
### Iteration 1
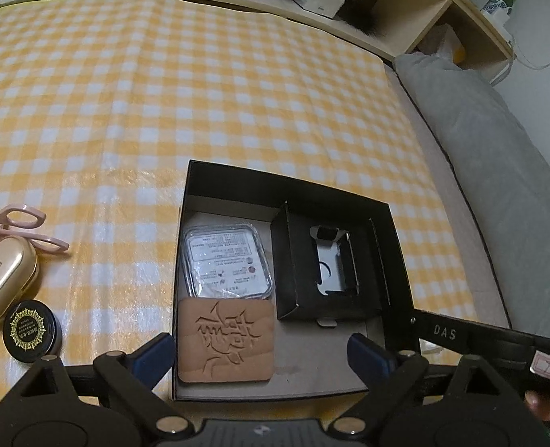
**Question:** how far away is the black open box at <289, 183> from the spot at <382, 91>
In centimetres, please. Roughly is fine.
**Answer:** About 44cm.

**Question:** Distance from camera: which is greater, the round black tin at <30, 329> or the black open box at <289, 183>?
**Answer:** The black open box.


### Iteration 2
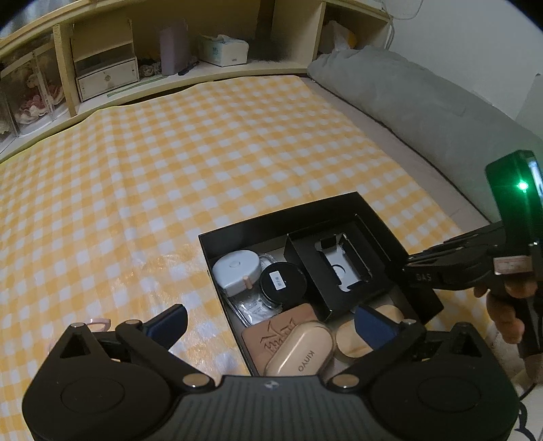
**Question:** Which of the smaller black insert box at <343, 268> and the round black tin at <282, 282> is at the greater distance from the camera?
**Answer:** The smaller black insert box.

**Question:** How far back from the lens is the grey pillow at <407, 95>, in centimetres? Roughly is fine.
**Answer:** About 47cm.

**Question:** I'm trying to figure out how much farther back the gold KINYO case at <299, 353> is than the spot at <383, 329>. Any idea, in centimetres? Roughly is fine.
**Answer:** About 9cm.


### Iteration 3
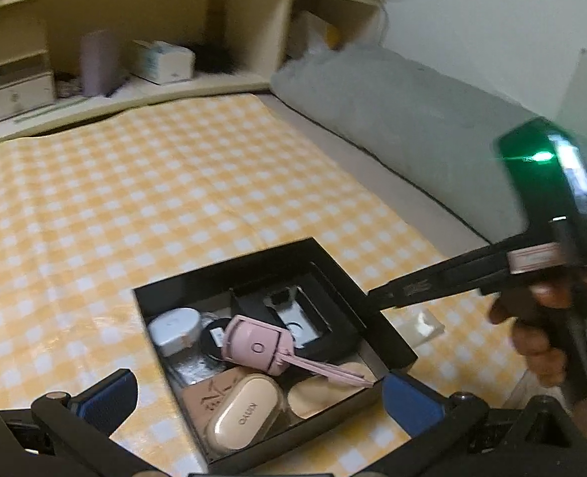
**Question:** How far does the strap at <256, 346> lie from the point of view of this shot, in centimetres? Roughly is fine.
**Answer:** About 29cm.

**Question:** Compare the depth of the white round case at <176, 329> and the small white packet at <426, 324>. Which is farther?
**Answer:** The small white packet.

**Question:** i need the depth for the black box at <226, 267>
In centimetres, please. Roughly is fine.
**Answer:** About 36cm.

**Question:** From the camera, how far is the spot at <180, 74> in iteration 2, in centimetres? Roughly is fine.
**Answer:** About 52cm.

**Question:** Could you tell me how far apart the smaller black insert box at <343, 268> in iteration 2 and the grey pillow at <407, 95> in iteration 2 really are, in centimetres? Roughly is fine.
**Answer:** About 50cm.

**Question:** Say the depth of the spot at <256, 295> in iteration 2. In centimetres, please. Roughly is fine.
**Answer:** About 26cm.

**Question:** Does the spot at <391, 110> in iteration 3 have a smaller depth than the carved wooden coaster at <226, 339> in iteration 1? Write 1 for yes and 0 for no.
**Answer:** 0

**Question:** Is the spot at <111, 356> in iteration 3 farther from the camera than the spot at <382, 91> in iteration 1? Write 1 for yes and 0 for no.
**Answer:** 0

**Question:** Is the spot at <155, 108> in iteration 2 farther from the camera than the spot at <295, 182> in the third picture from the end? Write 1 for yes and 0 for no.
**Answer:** 1

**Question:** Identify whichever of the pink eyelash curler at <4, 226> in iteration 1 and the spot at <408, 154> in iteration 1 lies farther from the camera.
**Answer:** The spot at <408, 154> in iteration 1.

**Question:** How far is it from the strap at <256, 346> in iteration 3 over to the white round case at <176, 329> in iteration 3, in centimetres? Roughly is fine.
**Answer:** About 8cm.

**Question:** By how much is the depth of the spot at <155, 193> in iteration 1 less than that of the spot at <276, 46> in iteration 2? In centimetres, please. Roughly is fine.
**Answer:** 42cm.

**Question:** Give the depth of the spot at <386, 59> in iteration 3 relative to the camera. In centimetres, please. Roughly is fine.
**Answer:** About 83cm.

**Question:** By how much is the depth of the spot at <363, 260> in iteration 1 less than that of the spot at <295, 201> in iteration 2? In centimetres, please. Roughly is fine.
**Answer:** 8cm.

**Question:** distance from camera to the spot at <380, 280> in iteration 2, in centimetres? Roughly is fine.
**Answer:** About 27cm.

